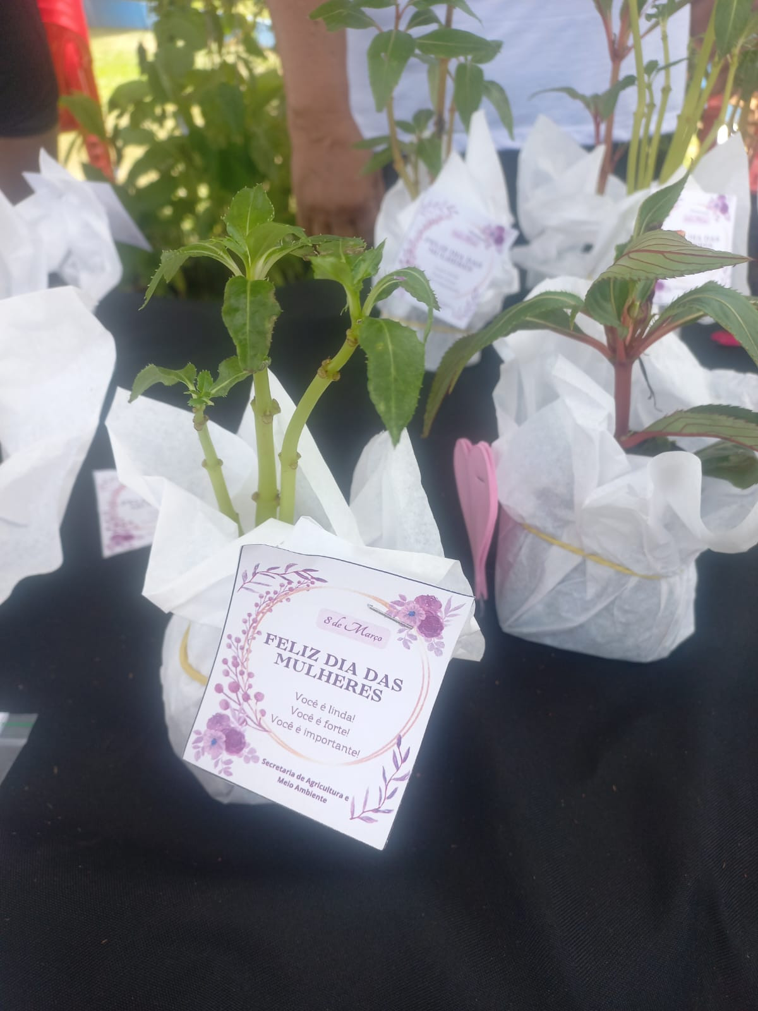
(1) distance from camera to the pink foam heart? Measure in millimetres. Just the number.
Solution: 384
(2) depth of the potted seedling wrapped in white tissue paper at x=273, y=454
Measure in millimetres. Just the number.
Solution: 320
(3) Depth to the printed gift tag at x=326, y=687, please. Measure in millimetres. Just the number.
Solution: 311
